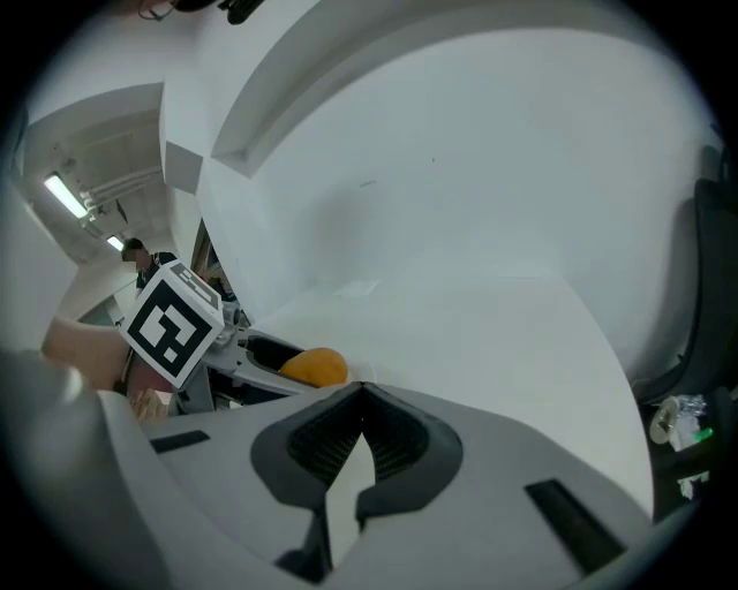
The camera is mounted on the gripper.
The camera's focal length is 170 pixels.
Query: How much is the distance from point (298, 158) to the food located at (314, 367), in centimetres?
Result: That's roughly 62.1cm.
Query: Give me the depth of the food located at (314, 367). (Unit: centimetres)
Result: 19.4cm or so.
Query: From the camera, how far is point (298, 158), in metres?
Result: The depth is 0.462m.
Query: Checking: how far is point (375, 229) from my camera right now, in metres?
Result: Roughly 0.462m.
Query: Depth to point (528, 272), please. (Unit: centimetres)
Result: About 30.6cm from the camera.
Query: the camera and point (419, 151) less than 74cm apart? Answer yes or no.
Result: yes
